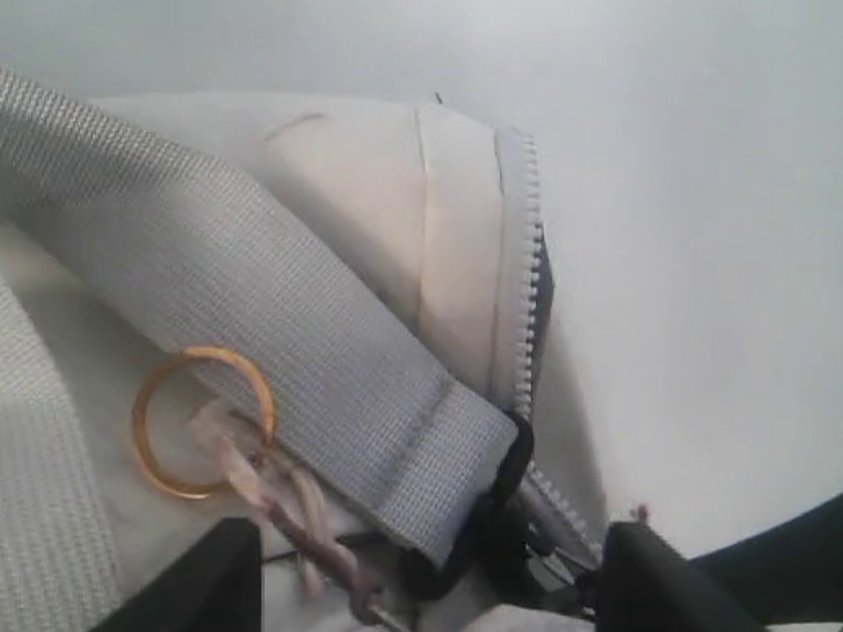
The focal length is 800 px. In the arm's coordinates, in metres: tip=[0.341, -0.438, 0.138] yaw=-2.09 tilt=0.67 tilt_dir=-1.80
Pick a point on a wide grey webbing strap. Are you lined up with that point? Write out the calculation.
Wide grey webbing strap: pixel (177, 237)
Spot straight below the gripper: (213, 439)
Error right in the image ≈ -0.008 m
Error up in the image ≈ 0.047 m
Image right, in the arm's axes = (cos(yaw), sin(yaw)) = (cos(-2.09), sin(-2.09)) = (-0.496, -0.868)
Image up, in the arm's axes = (-sin(yaw), cos(yaw)) = (0.868, -0.496)
Move = error right × image right + error up × image up = -0.008 × (-0.496, -0.868) + 0.047 × (0.868, -0.496) = (0.045, -0.016) m
New position = tip + move = (0.341, -0.438) + (0.045, -0.016) = (0.386, -0.454) m
Distance to move = √(0.045² + (-0.016)²) = 0.048 m
Lined up (within 0.02 m)? 0.048 ≥ 0.02, so no
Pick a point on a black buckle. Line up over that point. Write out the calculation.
Black buckle: pixel (486, 529)
Spot straight below the gripper: (213, 439)
Error right in the image ≈ 0.066 m
Error up in the image ≈ -0.031 m
Image right, in the arm's axes = (cos(yaw), sin(yaw)) = (cos(-2.09), sin(-2.09)) = (-0.496, -0.868)
Image up, in the arm's axes = (-sin(yaw), cos(yaw)) = (0.868, -0.496)
Move = error right × image right + error up × image up = 0.066 × (-0.496, -0.868) + (-0.031) × (0.868, -0.496) = (-0.060, -0.042) m
New position = tip + move = (0.341, -0.438) + (-0.060, -0.042) = (0.281, -0.480) m
Distance to move = √((-0.060)² + (-0.042)²) = 0.073 m
Already lined up (within 0.02 m)? 0.073 ≥ 0.02, so no
